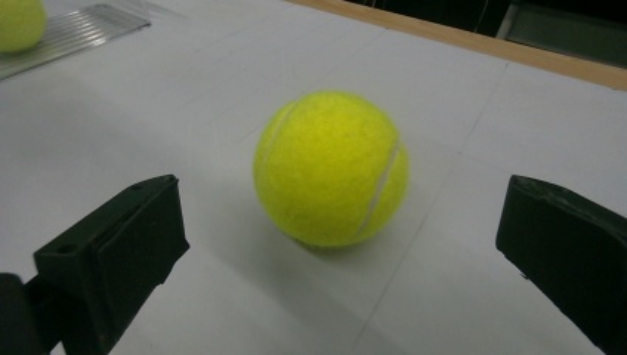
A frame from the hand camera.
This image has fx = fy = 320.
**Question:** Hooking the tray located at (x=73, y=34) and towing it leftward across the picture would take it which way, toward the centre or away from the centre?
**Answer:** away from the centre

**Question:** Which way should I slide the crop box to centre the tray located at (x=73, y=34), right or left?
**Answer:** left

